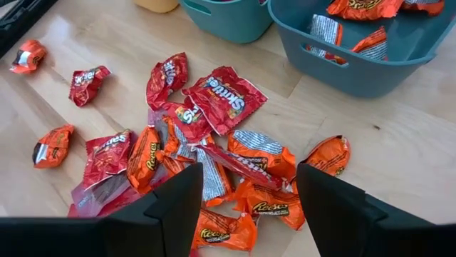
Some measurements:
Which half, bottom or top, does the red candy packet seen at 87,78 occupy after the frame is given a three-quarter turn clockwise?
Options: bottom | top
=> bottom
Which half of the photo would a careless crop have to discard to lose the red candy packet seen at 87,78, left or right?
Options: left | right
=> left
